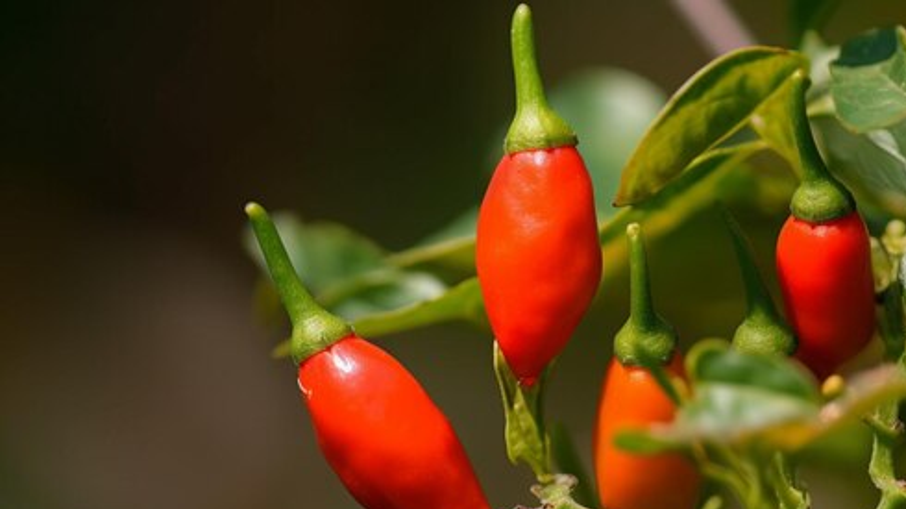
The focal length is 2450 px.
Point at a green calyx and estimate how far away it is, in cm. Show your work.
Pixel: (294, 293)
Opposite edges: (250, 204), (324, 348)
Apparent size = sqrt((324 - 250)^2 + (348 - 204)^2) = 162 px
True size ≈ 1.9 cm
Distance from the camera = focal length * true size / apparent size = 2450 * 1.9 / 162 = 28.7 cm
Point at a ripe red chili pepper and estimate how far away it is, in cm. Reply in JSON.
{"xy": [379, 422], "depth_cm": 27.2}
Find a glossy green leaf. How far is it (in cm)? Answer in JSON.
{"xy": [771, 402], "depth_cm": 22.7}
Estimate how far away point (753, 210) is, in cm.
33.4
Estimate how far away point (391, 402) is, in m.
0.273
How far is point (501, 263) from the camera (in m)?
0.276
